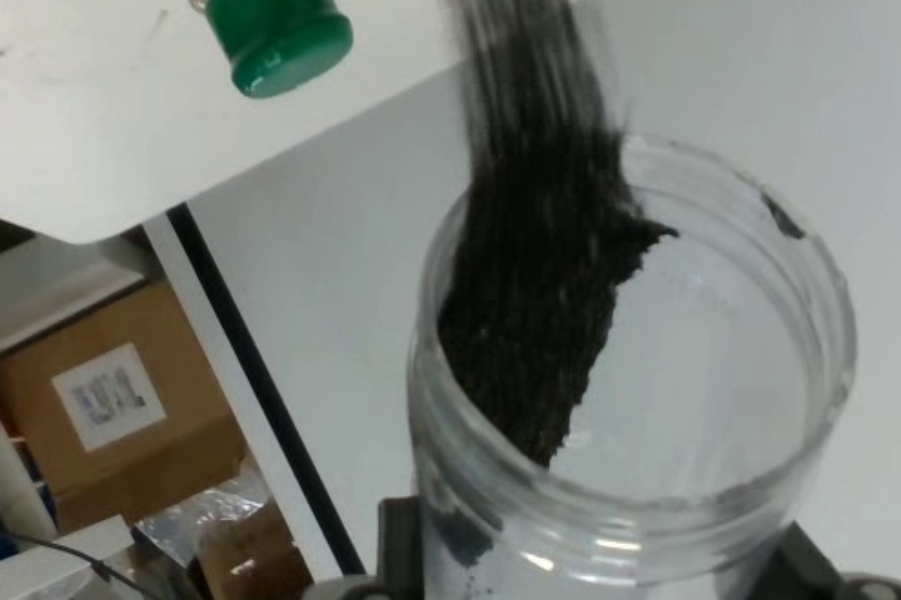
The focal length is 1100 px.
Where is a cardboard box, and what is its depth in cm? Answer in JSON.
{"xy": [102, 399], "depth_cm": 126.5}
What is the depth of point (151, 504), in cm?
126.7
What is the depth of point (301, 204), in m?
1.06
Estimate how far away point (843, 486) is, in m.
0.95
